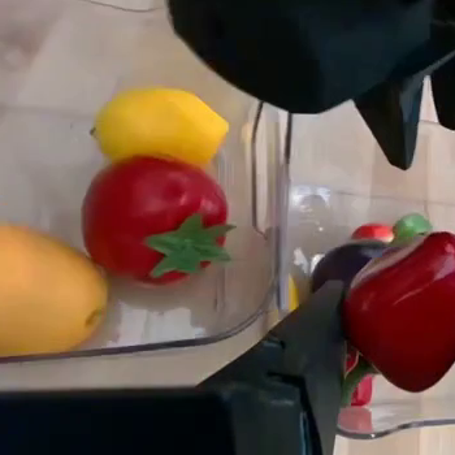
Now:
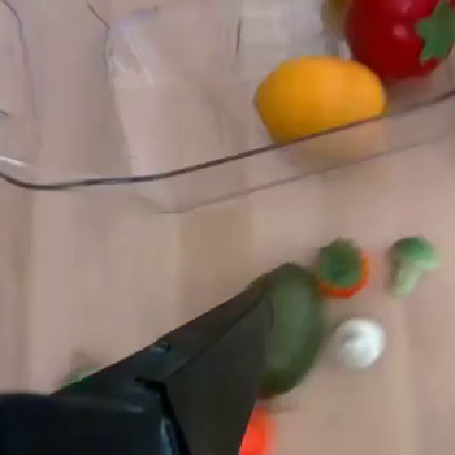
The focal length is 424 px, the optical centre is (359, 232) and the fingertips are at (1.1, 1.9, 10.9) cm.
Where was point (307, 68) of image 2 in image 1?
out of view
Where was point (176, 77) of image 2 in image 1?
out of view
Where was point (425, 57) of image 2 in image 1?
[165, 269]
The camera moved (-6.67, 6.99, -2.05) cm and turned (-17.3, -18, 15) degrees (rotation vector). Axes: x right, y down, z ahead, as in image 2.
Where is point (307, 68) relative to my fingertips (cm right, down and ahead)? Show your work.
Same point in image 1: out of view, so can't triangulate
Depth by eye ≈ 23.3 cm
Right of the camera = (x - centre x) × depth / focal length = (307 - 359) × 23.3 / 424 = -2.9 cm
Down from the camera = (y - centre y) × depth / focal length = (68 - 232) × 23.3 / 424 = -9.0 cm
From the fingertips = (right, down, depth) - fingertips = (-2.9, -9.0, 23.3) - (1.1, 1.9, 10.9) = (-4.0, -10.9, 12.4) cm
If I closed now, would that point be between the fingertips? no
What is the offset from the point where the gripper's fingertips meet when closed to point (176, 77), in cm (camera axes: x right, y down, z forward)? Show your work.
Same point in image 1: out of view, so can't triangulate
Depth by eye ≈ 28.7 cm
Right of the camera ≈ -12.5 cm
Down from the camera ≈ -10.6 cm
From the fingertips = (right, down, depth) - fingertips = (-12.5, -10.6, 28.7) - (1.1, 1.9, 10.9) = (-13.6, -12.5, 17.8) cm
If I closed now, would that point be between the fingertips? no
